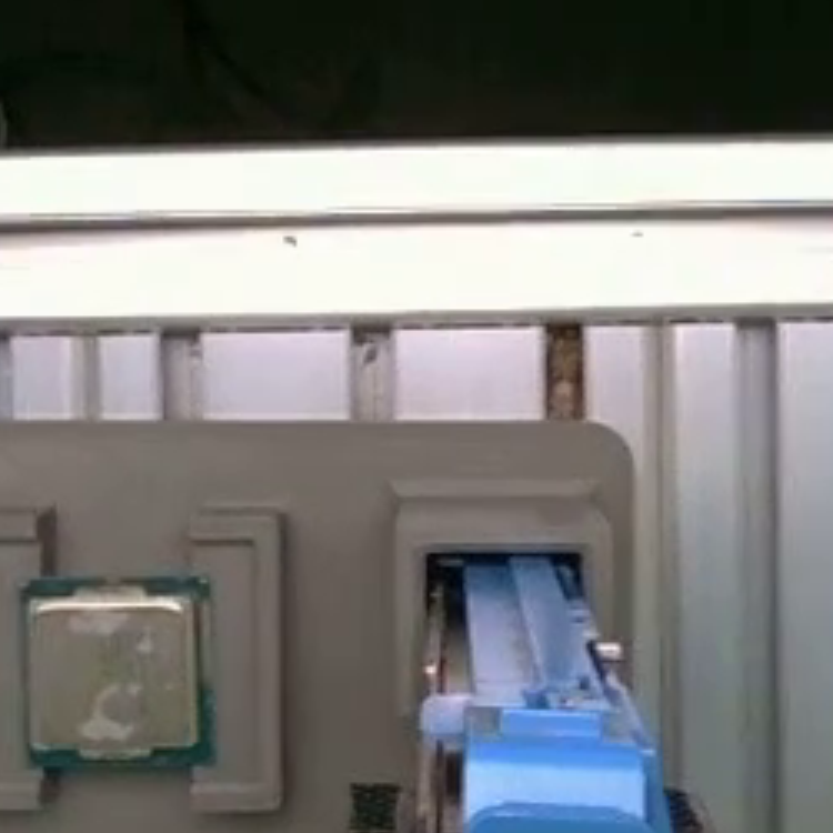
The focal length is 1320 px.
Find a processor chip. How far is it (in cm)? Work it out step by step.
Pixel: (111, 648)
Opposite edges: (113, 582), (119, 765)
Size in pixels = sqrt((119 - 113)**2 + (765 - 582)**2) = 183 px
Real size ~ 3.6 cm
Distance = focal length * real size / size in pixels = 1320 * 3.6 / 183 = 26.0 cm
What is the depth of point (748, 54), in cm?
109.1
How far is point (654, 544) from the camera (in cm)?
27.5
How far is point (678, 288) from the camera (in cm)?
27.4
